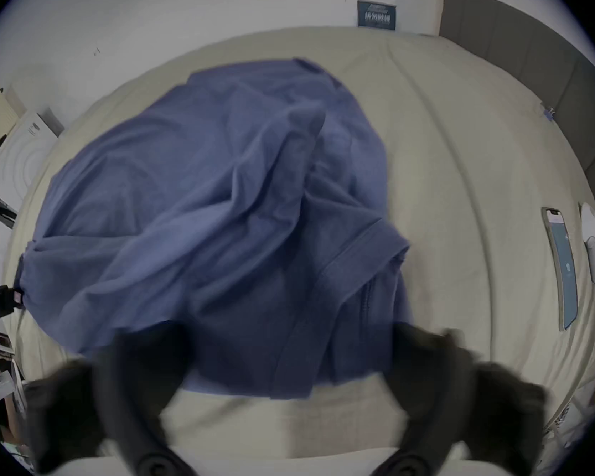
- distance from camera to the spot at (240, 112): 6.7 inches
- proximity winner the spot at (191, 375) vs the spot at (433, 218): the spot at (191, 375)
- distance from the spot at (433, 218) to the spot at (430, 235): 0.5 inches
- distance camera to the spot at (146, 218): 5.2 inches
